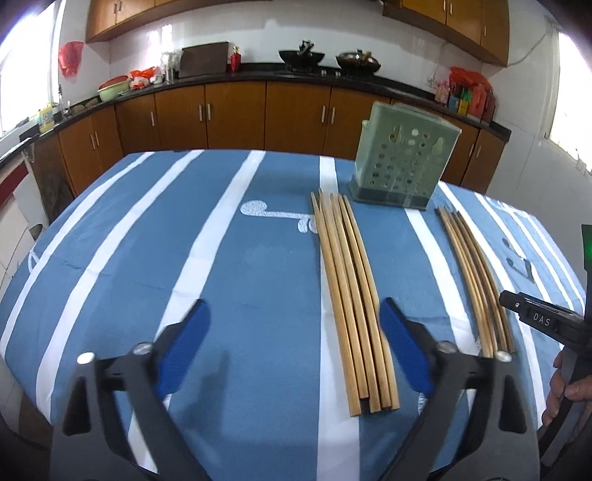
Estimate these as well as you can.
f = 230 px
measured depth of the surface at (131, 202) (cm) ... 27.6
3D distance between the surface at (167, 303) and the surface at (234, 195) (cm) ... 17.9
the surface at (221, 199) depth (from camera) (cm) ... 29.2
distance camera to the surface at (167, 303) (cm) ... 17.2
